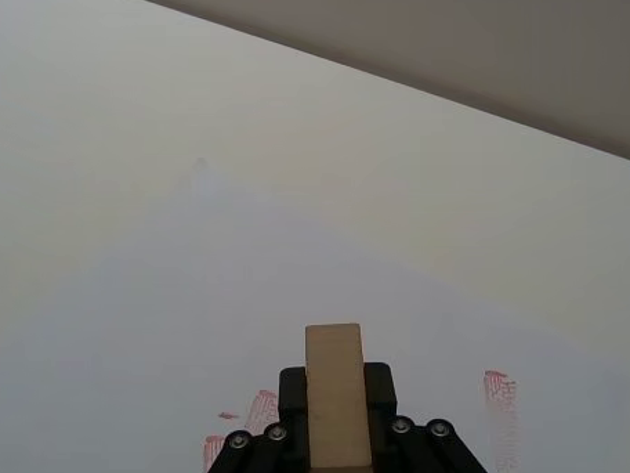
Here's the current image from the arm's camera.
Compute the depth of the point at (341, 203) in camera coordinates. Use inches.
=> roughly 8.5 inches
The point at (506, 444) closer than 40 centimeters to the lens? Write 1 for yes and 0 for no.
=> 1
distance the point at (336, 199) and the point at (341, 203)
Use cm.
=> roughly 0.3 centimeters
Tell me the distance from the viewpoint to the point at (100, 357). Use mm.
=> roughly 184 millimeters
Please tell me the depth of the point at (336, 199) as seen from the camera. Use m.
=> roughly 0.218 meters
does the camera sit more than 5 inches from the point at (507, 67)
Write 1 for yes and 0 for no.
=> 1
